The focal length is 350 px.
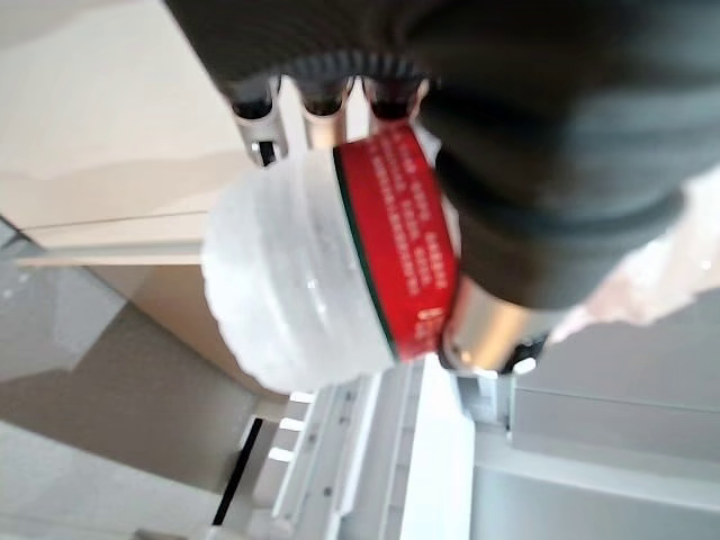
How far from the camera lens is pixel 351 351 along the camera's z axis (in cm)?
9.7

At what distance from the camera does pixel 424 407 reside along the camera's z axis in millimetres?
323

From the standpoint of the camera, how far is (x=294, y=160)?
3.84 inches

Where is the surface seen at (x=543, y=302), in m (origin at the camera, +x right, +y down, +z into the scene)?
(0.035, 0.002, 0.069)

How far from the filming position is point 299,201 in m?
0.093

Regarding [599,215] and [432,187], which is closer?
[599,215]

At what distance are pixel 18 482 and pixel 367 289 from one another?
1.002 m

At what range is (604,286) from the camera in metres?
0.116

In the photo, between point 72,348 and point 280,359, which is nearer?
point 280,359

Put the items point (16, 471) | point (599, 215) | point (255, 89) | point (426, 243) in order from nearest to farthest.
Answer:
1. point (599, 215)
2. point (426, 243)
3. point (255, 89)
4. point (16, 471)

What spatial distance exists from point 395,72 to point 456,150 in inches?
1.36

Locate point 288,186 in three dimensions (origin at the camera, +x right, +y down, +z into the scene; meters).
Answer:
(-0.021, -0.028, 0.095)

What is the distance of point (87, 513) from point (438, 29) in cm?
114.9

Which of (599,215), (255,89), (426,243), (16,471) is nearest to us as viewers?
(599,215)

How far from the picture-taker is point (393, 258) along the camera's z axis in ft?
0.287

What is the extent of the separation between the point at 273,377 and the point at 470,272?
6.4 cm

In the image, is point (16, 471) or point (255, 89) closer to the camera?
point (255, 89)

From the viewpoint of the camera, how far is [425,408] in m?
0.325

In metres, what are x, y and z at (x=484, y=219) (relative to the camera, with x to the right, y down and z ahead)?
(0.020, -0.012, 0.061)

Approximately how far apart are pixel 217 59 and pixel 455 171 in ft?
0.174

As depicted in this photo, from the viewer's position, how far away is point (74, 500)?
2.570 ft

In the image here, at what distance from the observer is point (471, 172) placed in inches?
2.39

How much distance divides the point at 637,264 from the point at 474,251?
0.277ft
